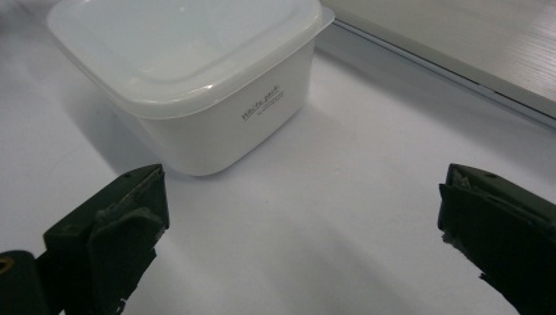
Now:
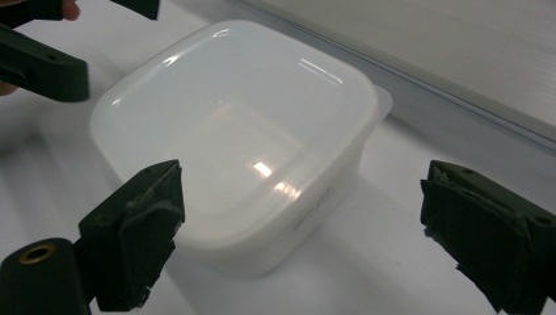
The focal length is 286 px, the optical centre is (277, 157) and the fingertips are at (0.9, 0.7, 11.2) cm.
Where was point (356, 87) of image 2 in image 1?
[303, 2]
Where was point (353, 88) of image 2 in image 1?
[300, 2]
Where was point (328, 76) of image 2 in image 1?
out of view
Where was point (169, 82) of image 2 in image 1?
out of view
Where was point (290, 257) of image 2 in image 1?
[241, 163]
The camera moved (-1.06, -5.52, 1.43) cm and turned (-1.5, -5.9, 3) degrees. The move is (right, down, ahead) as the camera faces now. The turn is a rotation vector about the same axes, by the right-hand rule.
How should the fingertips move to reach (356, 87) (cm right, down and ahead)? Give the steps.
Match in image 1: (303, 2)
Lens distortion: small
Corrected for the turn = (303, 2) rotated by (1.5, 5.9, -3) degrees = (325, -12)
Disparity in y = -12 - 87 = -99 px
Pixels from centre = -12 - 157 = -169 px
Depth = (focal length * move down - pixels from centre * move ahead) / disparity = (286 * (-5.52) - (-169) * 1.43) / (-99) = (-1578.72 - (-241.67)) / (-99) = -1337.05 / (-99) = 13.5 cm
Right of the camera = (x - centre x) * depth / focal length = (356 - 277) * 13.5 / 286 = 3.7 cm
Down from the camera = (y - centre y) * depth / focal length = (87 - 157) * 13.5 / 286 = -3.3 cm
From the fingertips = (right, down, depth) - fingertips = (3.7, -3.3, 13.5) - (0.9, 0.7, 11.2) = (2.8, -4.0, 2.3) cm
Is that point where the fingertips would close? no
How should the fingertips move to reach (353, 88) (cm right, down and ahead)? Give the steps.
Match in image 1: (300, 2)
Lens distortion: small
Corrected for the turn = (300, 2) rotated by (1.5, 5.9, -3) degrees = (322, -12)
Disparity in y = -12 - 88 = -100 px
Pixels from centre = -12 - 157 = -169 px
Depth = (focal length * move down - pixels from centre * move ahead) / disparity = (286 * (-5.52) - (-169) * 1.43) / (-100) = (-1578.72 - (-241.67)) / (-100) = -1337.05 / (-100) = 13.4 cm
Right of the camera = (x - centre x) * depth / focal length = (353 - 277) * 13.4 / 286 = 3.6 cm
Down from the camera = (y - centre y) * depth / focal length = (88 - 157) * 13.4 / 286 = -3.2 cm
From the fingertips = (right, down, depth) - fingertips = (3.6, -3.2, 13.4) - (0.9, 0.7, 11.2) = (2.7, -3.9, 2.2) cm
Is that point where the fingertips would close? no
